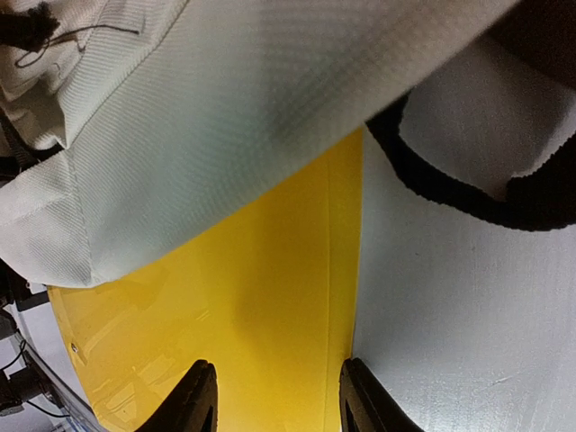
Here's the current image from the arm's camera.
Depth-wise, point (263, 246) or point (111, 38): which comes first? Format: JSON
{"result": "point (111, 38)"}
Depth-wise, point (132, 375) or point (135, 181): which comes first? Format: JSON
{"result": "point (135, 181)"}
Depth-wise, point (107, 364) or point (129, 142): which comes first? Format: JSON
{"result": "point (129, 142)"}
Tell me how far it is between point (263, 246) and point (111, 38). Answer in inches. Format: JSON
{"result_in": 3.1}
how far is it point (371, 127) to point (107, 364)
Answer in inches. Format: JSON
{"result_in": 9.6}
